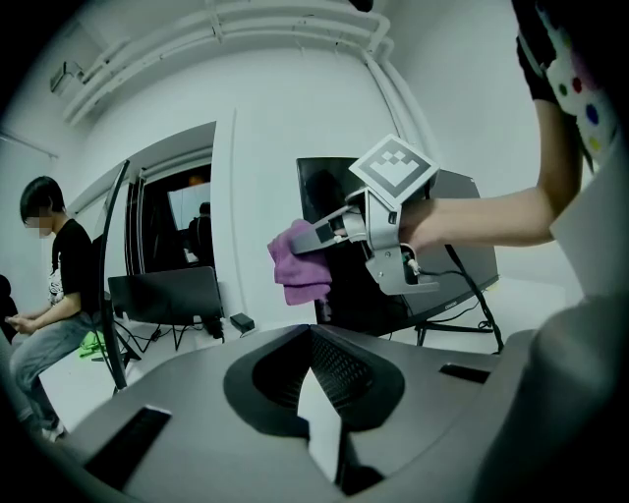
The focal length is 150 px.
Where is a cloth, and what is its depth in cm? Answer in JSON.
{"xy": [300, 260], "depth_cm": 20.3}
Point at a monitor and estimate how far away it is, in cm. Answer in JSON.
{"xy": [364, 296], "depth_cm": 25.0}
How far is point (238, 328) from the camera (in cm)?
44.5
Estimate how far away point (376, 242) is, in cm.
13.5
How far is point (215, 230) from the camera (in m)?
0.589
